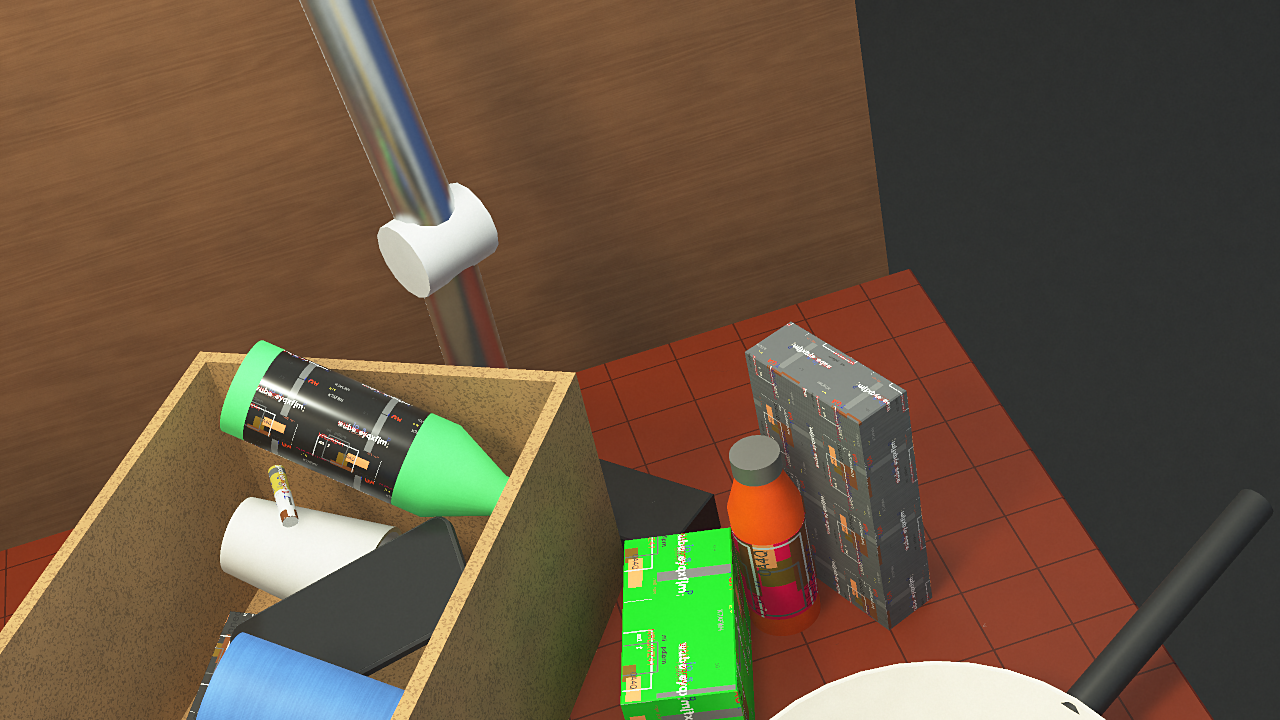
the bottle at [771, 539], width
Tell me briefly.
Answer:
4.4 centimeters, roughly.
